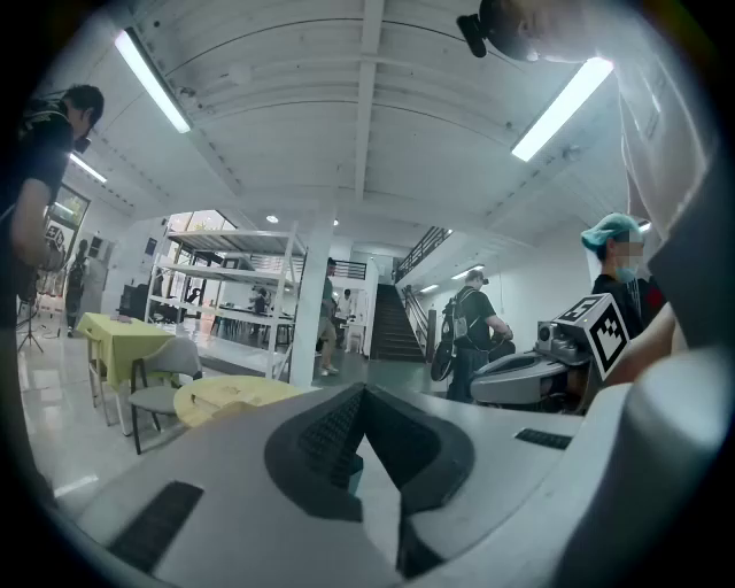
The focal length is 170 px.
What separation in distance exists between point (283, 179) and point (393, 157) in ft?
4.979

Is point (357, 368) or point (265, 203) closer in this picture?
point (265, 203)

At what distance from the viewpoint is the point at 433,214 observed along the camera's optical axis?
228.8cm

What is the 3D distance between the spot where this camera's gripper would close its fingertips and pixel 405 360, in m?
4.208

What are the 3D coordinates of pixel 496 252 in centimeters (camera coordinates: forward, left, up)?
(324.9, -283.5, 88.5)

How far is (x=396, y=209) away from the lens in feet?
7.324

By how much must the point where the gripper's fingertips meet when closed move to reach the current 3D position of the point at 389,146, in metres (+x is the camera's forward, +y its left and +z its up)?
(1.367, -0.219, 1.573)

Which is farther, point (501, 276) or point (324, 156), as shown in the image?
point (501, 276)

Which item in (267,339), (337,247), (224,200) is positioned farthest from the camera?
(337,247)

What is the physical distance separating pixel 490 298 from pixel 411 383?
113.89 inches

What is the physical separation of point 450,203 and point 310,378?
301.2 cm

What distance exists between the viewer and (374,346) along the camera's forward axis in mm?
3998

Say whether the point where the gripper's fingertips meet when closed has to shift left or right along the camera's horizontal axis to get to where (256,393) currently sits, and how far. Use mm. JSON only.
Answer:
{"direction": "left", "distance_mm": 534}

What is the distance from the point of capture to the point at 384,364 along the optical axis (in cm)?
332.3

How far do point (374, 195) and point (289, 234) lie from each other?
135.1 cm

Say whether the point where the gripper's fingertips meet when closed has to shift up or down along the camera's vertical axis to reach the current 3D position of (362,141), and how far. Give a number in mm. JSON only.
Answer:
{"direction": "up", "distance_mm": 1462}

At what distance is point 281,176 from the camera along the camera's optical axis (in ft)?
6.388

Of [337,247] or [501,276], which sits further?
[337,247]

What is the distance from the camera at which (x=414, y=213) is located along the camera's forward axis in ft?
7.395

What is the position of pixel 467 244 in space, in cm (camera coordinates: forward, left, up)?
(288.7, -185.4, 89.5)

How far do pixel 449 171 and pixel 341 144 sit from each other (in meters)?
1.258

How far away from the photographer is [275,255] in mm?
2069

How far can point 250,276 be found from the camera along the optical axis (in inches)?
58.57

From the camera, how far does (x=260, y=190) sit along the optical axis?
2.114 metres

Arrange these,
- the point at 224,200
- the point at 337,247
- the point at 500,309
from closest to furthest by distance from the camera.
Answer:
the point at 224,200 → the point at 500,309 → the point at 337,247

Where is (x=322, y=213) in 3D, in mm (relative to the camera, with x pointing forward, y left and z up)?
(2116, 603, 1042)

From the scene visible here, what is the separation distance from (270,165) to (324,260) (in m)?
1.459
